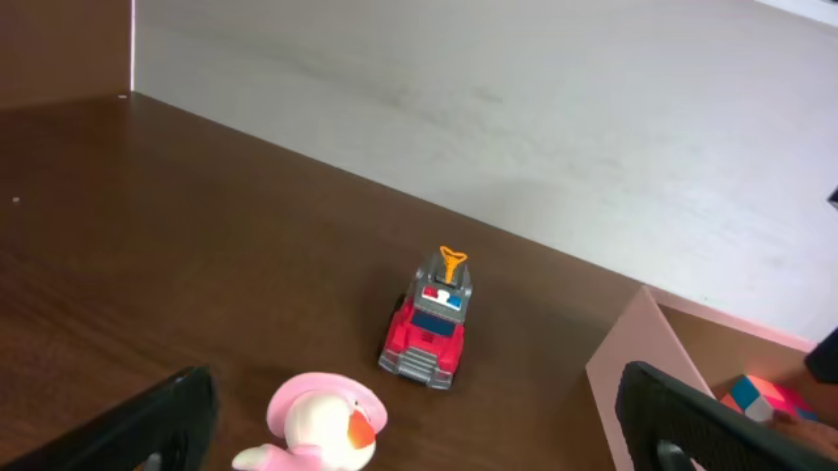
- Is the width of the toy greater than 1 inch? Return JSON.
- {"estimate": true}
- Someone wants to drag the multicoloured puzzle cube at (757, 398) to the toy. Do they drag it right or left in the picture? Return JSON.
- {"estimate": "left"}
